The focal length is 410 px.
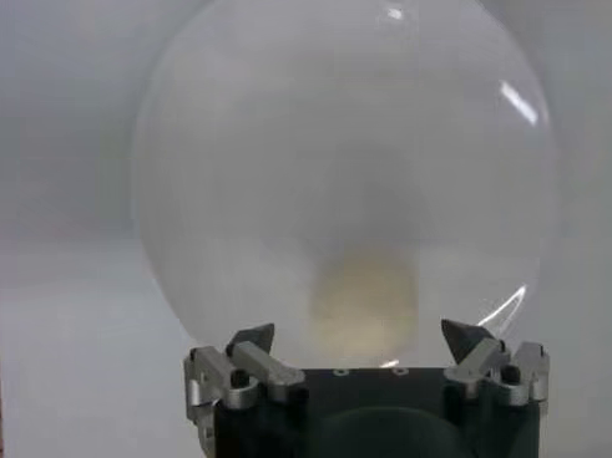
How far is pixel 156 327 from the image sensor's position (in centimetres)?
30.0

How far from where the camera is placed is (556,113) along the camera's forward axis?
0.334 meters

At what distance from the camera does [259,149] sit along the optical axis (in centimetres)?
29.6

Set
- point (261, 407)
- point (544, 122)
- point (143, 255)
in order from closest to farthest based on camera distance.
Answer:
point (261, 407), point (143, 255), point (544, 122)

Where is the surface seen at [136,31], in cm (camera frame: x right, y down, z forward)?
(-11.2, -13.2, 28.6)

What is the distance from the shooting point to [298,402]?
14.7 cm

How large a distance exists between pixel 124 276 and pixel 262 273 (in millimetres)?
94

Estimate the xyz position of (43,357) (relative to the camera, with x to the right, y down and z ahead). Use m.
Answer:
(-0.177, 0.088, 0.291)

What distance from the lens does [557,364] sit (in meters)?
0.357

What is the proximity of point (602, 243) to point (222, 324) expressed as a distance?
1.116 ft

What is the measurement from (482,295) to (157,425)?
0.885ft

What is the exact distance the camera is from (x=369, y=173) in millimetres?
310

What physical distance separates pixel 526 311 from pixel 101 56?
0.380 m

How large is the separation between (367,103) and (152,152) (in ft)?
0.504

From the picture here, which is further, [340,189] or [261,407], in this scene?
[340,189]

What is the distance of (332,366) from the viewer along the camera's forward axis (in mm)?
315

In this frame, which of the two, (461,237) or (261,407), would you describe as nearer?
(261,407)

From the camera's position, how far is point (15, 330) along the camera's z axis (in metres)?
0.288

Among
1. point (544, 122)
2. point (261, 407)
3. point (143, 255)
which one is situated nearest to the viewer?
point (261, 407)

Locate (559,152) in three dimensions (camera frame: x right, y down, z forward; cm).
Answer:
(21.9, -6.6, 33.7)

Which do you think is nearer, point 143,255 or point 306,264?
point 143,255

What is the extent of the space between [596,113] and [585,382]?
0.821 feet

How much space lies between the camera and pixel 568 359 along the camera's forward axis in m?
0.358
